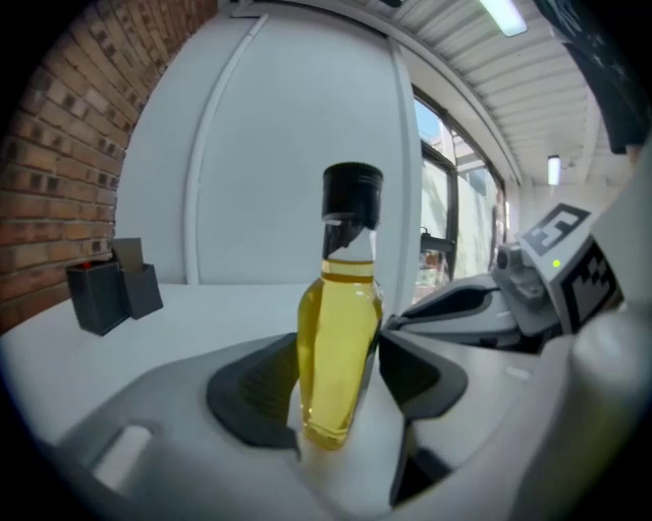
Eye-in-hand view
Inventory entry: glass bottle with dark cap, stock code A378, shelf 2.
Prompt: Camera-wise, the black screw cap near (352, 191) or point (325, 160), which is closer?
Response: the black screw cap near (352, 191)

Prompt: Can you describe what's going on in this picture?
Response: A gripper's dark fingers are around a clear bottle of yellow liquid over a white surface, with another gripper-like device to the right and a brick wall to the left.

Prompt: Compare point (290, 138) with point (423, 129): which one is closer to the camera?
Response: point (290, 138)

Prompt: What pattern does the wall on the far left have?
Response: It has a pattern of reddish-brown bricks laid in rows.

Prompt: Which is closer to where the photo was taken from, point (297, 343) or point (206, 333)?
Response: point (297, 343)

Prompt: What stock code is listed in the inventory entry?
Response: The stock code listed is A378.

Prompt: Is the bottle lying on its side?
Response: No, the bottle is upright.

